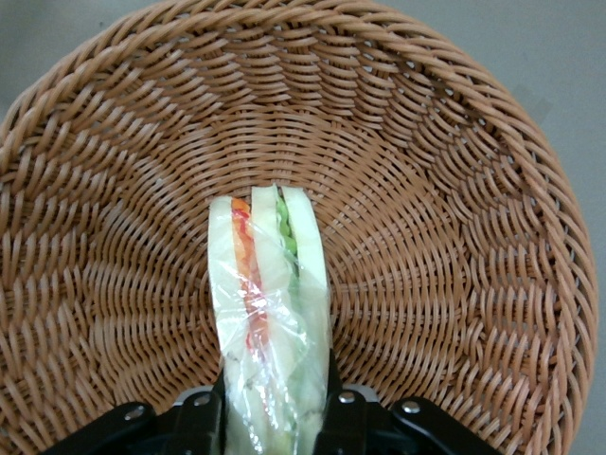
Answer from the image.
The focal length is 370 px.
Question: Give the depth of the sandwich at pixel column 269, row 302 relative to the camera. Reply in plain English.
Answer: Looking through the camera, the sandwich at pixel column 269, row 302 is about 13.5 cm away.

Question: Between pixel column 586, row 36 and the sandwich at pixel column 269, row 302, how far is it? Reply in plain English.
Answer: distance from the sandwich at pixel column 269, row 302 to pixel column 586, row 36 is roughly 23.4 cm

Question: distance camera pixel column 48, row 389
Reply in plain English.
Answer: Along the camera's viewing axis, pixel column 48, row 389 is 19.1 cm out.

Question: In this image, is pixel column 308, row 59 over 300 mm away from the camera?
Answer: No.

